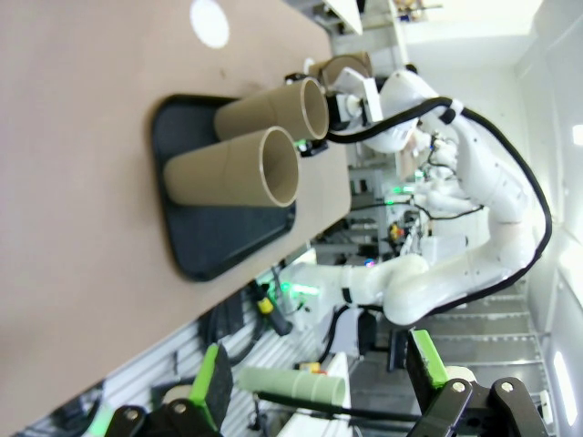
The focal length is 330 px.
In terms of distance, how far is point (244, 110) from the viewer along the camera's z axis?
1.492ft

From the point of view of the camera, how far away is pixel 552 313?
9.967 feet

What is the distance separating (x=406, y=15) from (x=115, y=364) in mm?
3898

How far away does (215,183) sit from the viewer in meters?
0.352

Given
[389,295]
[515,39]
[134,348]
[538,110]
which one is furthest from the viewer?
[538,110]

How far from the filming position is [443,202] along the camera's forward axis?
2.082 metres

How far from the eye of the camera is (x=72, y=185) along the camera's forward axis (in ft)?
0.952

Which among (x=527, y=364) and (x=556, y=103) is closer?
(x=556, y=103)

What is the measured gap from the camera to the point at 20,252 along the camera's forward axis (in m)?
0.236

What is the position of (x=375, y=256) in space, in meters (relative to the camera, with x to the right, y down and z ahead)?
(0.655, 0.250, 2.534)

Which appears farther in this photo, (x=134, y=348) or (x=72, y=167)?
(x=134, y=348)

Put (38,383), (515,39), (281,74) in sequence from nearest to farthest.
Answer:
1. (38,383)
2. (281,74)
3. (515,39)

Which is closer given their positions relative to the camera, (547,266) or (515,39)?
(515,39)

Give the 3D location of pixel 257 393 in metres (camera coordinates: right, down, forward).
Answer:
(-0.078, 0.386, 0.689)

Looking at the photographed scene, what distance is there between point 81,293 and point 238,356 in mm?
531

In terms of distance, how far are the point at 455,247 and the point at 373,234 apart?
0.689m

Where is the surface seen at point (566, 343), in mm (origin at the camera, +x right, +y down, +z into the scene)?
(2973, 1295, 2526)

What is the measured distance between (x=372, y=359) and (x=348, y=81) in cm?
416.7

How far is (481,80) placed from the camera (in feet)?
13.068

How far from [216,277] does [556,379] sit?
403.8 cm

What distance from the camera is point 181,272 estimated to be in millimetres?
428

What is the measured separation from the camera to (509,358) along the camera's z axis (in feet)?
10.625

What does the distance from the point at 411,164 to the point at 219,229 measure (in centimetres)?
207.1
